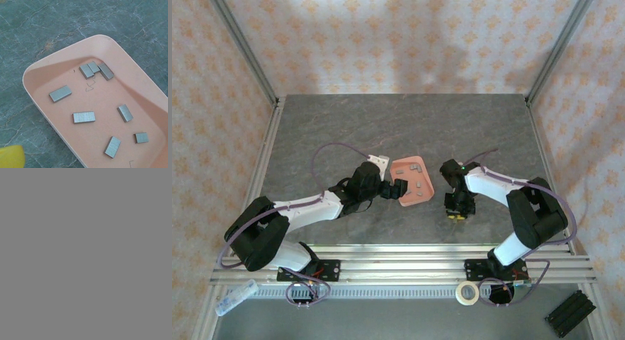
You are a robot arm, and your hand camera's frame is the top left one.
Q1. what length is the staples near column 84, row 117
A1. 1.0 inches

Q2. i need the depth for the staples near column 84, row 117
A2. 7.4 inches

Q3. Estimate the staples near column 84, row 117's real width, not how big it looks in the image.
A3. 0.5 inches

